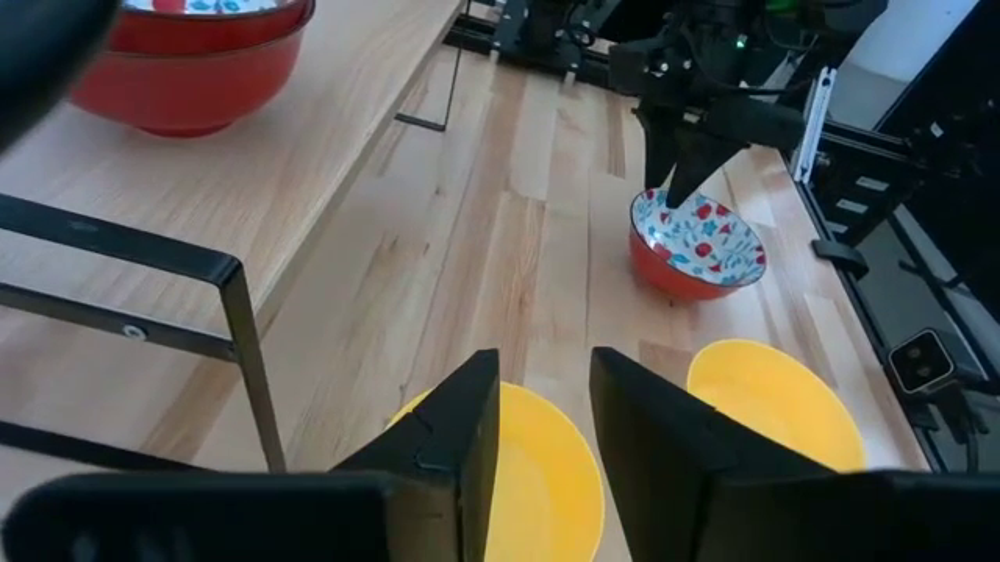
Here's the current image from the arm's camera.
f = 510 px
lateral/vertical alignment correction for the yellow bowl near (747, 380)
Report lengths in cm. Aligning the claw with the yellow bowl near (747, 380) in the tool frame takes 16.8 cm to the right and 13.5 cm down.
find the forward offset of the yellow bowl near (747, 380) from the fingertips along the gripper's pointing direction
Report lengths in cm. The approach depth from the fingertips to the yellow bowl near (747, 380) is about 22.8 cm.
